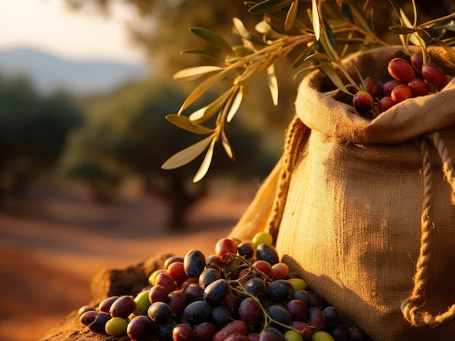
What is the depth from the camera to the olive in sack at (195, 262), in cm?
79.4
